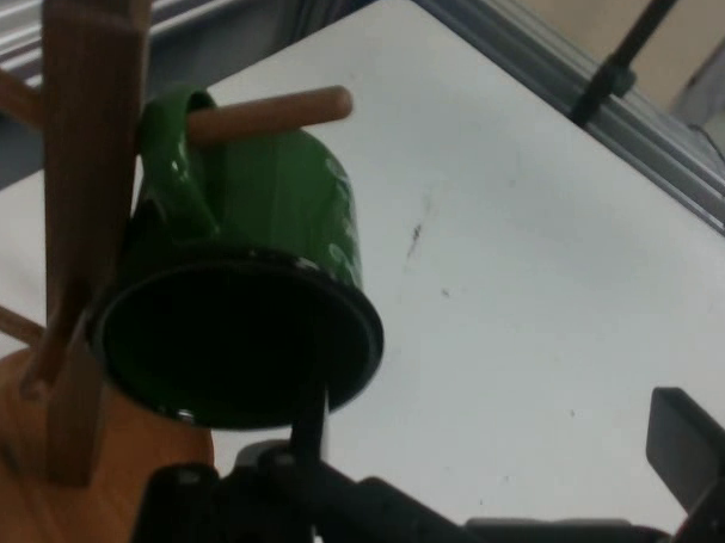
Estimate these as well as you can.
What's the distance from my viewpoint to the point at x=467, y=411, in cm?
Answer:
About 53.0 centimetres from the camera.
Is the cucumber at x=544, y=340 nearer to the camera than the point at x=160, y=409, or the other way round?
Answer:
No cucumber in view, so I can't say.
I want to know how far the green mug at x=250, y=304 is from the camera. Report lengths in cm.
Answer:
27.3 centimetres from the camera.
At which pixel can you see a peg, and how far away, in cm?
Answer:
x=269, y=112, 19.4 centimetres
